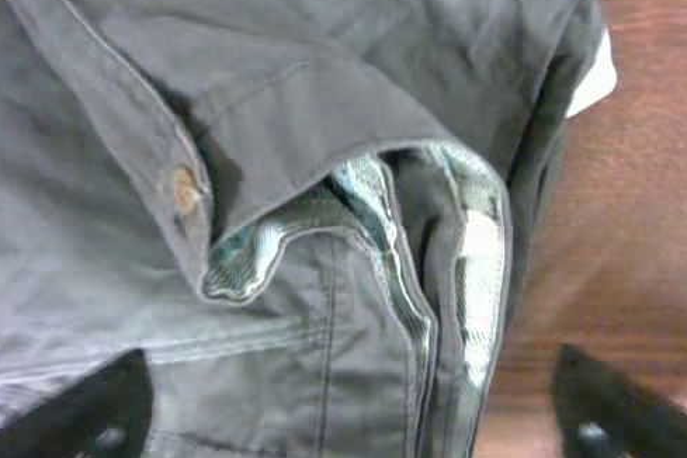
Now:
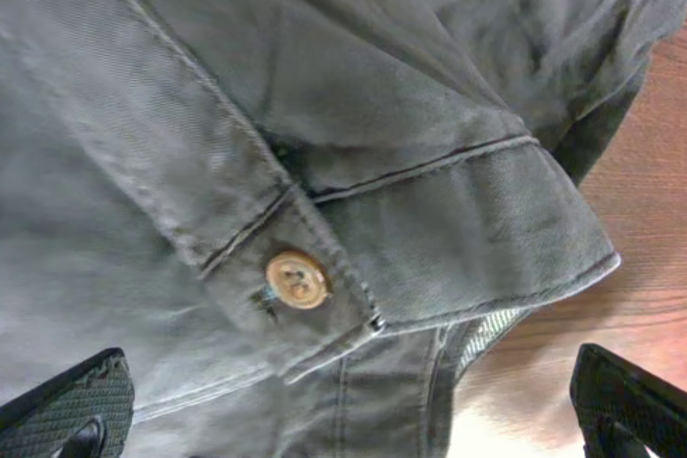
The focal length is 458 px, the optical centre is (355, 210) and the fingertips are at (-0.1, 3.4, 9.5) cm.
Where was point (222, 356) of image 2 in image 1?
[194, 314]
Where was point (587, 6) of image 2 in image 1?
[483, 2]
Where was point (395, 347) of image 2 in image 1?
[368, 337]
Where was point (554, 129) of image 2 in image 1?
[517, 118]
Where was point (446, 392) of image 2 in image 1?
[446, 410]
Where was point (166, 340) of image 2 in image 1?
[153, 293]
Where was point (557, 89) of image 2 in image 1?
[501, 79]
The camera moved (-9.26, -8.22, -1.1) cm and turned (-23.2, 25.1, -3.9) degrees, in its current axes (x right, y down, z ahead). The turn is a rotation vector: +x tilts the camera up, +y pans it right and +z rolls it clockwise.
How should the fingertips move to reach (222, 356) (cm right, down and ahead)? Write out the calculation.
Match in image 1: (194, 314)
Lens distortion: small
With the camera's turn undone = (194, 314) rotated by (23.2, -25.1, 3.9) degrees = (-97, 102)
Disparity in x = -97 - 222 = -319 px
Pixels from centre = -97 - 355 = -452 px
Depth = (focal length × move right - pixels from centre × move ahead) / disparity = (458 × (-9.26) - (-452) × (-1.1)) / (-319) = (-4241.08 - 497.2) / (-319) = -4738.28 / (-319) = 14.9 cm
Right of the camera = (x - centre x) × depth / focal length = (222 - 355) × 14.9 / 458 = -4.3 cm
Down from the camera = (y - centre y) × depth / focal length = (356 - 210) × 14.9 / 458 = 4.7 cm
Offset = (right, down, depth) - fingertips = (-4.3, 4.7, 14.9) - (-0.1, 3.4, 9.5) = (-4.2, 1.3, 5.4) cm
Between the fingers? no
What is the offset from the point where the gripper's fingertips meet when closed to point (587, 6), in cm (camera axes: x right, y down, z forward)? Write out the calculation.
Match in image 1: (483, 2)
Lens distortion: small
With the camera's turn undone = (483, 2) rotated by (23.2, -25.1, 3.9) degrees = (309, -271)
Disparity in x = 309 - 587 = -278 px
Pixels from centre = 309 - 355 = -46 px
Depth = (focal length × move right - pixels from centre × move ahead) / disparity = (458 × (-9.26) - (-46) × (-1.1)) / (-278) = (-4241.08 - 50.6) / (-278) = -4291.68 / (-278) = 15.4 cm
Right of the camera = (x - centre x) × depth / focal length = (587 - 355) × 15.4 / 458 = 7.8 cm
Down from the camera = (y - centre y) × depth / focal length = (6 - 210) × 15.4 / 458 = -6.9 cm
Offset = (right, down, depth) - fingertips = (7.8, -6.9, 15.4) - (-0.1, 3.4, 9.5) = (7.9, -10.3, 5.9) cm
Between the fingers? no
